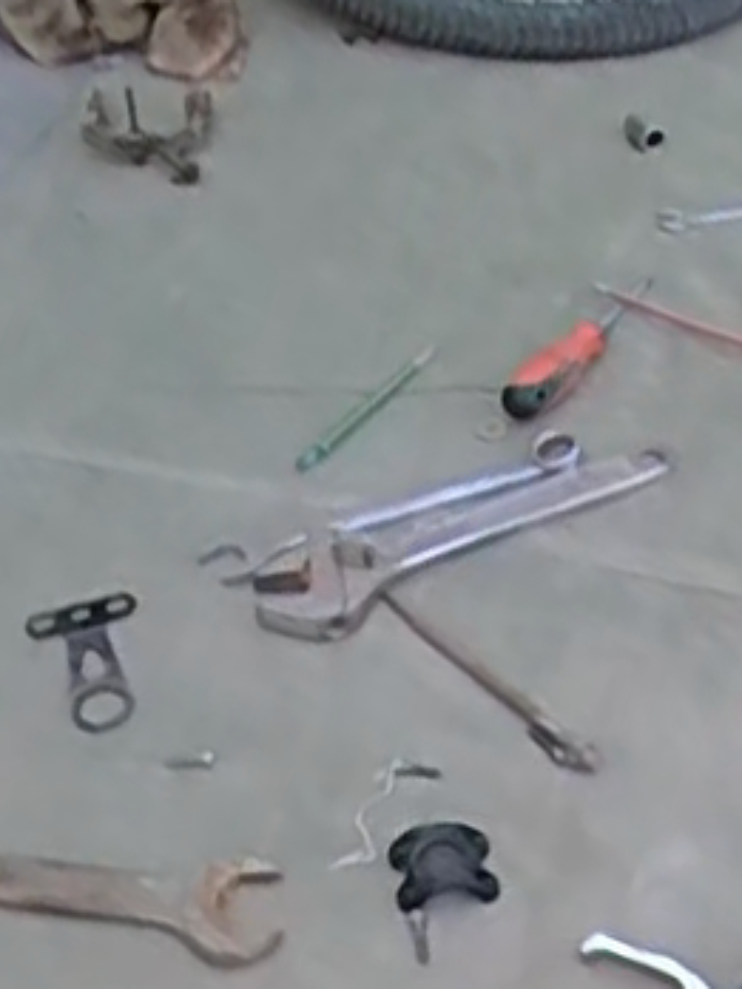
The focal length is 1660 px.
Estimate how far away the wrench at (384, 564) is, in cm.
102.2
